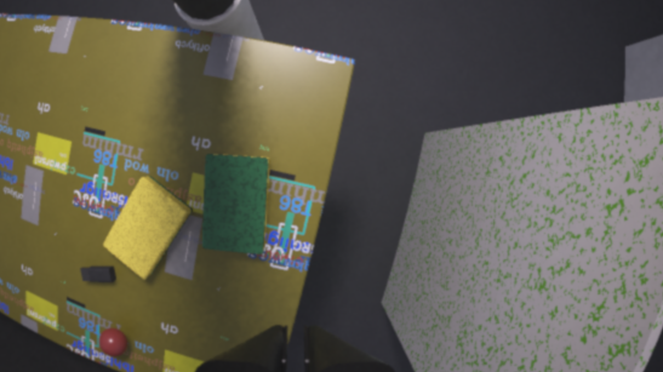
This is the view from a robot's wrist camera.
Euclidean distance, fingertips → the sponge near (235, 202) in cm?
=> Approximately 29.2 cm.
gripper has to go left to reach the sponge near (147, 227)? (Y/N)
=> Y.
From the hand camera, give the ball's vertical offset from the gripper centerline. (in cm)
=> 20.5 cm down.
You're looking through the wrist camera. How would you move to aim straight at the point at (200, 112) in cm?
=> 11.9 cm left and 10.0 cm up.
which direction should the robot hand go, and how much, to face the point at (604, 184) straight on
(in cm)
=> 34.3 cm right and 2.5 cm up.
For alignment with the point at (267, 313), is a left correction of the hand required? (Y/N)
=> Y.
